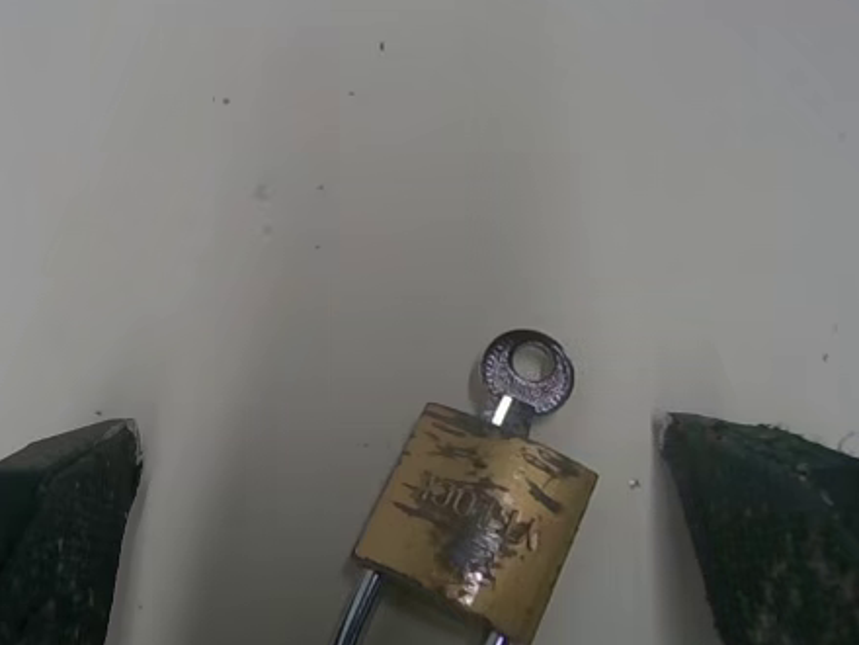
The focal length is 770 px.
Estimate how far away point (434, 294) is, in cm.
11.6
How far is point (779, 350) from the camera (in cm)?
10.7
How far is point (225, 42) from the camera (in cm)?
14.2
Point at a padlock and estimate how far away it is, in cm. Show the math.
Position in the image: (477, 516)
Edge pixels: (378, 504), (554, 588)
Size in pixels = √((554 − 378)² + (588 − 504)²) = 195 px
Physical size ≈ 2.3 cm
Distance = focal length × physical size ÷ size in pixels = 770 × 2.3 ÷ 195 = 9.1 cm
